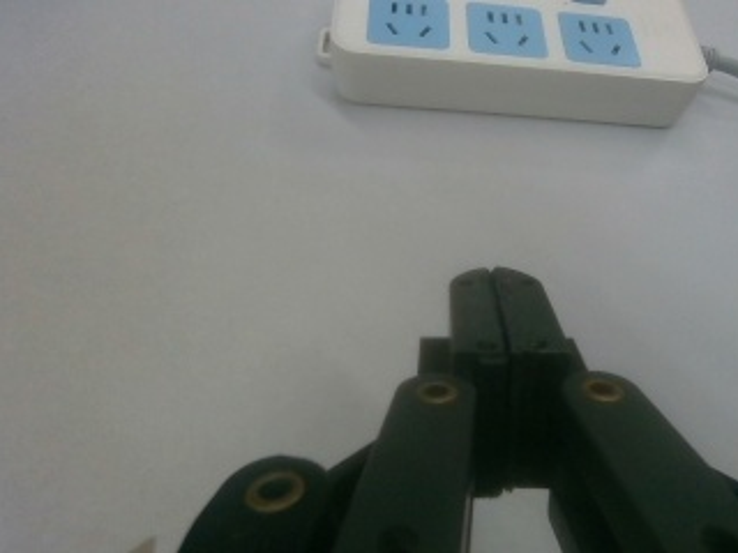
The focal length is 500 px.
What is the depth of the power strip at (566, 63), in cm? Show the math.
True span ≈ 16.8 cm
Edges: (326, 63), (704, 63)
Span in the image = 704 - 326 = 378 px
Depth = focal length * true span / span in the image = 500 * 16.8 / 378 = 22.2 cm
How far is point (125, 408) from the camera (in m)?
0.154
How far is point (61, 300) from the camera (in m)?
0.167
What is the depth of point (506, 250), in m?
0.200
